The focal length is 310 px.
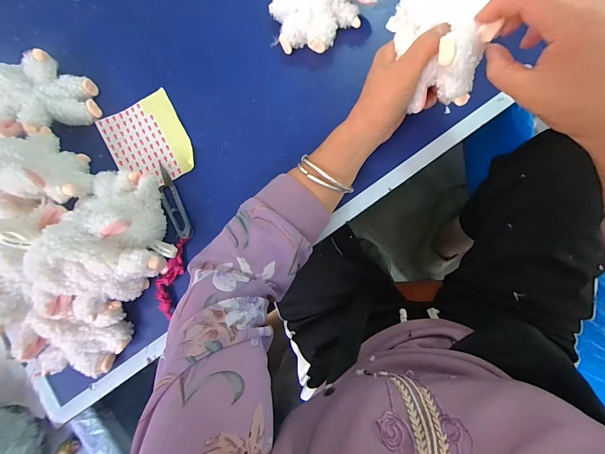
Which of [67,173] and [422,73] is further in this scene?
[67,173]

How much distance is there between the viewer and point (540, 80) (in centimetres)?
23.7

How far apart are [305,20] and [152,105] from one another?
22.6cm

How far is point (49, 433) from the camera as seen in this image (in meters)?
0.402

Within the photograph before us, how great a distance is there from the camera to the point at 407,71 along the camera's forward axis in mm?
285

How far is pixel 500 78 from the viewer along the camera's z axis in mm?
260

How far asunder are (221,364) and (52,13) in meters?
0.538

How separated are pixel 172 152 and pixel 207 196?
0.079 metres

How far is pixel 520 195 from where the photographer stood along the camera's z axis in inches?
18.32

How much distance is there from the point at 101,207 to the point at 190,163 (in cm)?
11.4

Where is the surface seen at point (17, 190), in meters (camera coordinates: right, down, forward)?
(-0.310, -0.039, 0.333)

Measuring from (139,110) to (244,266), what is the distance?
27.9cm

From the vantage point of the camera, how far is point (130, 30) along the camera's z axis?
418 mm

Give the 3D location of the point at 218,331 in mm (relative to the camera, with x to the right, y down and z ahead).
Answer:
(-72, 89, 261)

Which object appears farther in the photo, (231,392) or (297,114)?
(297,114)

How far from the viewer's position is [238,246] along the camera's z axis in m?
0.305

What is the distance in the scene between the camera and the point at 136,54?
0.417m

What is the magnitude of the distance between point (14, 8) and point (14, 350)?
0.478 meters

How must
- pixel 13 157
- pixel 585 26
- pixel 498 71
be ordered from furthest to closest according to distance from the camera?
pixel 13 157 → pixel 498 71 → pixel 585 26

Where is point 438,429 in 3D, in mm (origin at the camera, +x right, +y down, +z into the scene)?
(105, 155, 235)

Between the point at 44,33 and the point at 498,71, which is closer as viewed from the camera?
the point at 498,71

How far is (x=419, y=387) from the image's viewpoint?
27.6 cm

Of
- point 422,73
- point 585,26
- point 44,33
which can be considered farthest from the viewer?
point 44,33
